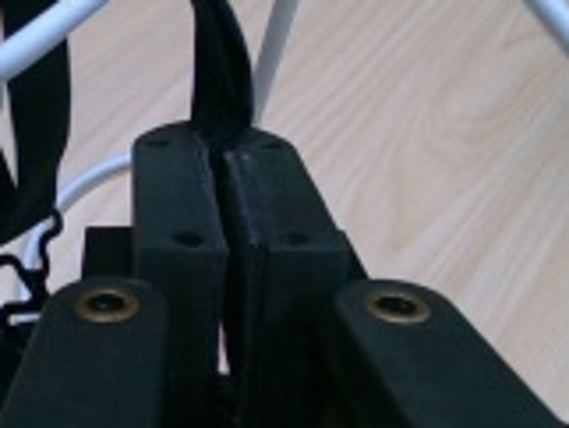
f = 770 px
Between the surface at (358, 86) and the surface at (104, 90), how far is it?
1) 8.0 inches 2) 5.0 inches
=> 2
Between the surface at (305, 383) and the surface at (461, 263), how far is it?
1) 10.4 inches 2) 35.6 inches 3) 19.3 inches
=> 1
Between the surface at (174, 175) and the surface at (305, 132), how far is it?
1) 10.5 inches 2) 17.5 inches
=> 1
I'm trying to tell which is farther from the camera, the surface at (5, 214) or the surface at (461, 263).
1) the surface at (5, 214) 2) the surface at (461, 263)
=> 2
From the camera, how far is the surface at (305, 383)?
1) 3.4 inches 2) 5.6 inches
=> 1
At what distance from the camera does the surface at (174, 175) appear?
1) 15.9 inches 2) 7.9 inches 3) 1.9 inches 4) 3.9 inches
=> 4
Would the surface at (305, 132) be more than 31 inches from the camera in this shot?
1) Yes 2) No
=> 2
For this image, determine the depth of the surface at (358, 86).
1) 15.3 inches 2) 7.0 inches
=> 1
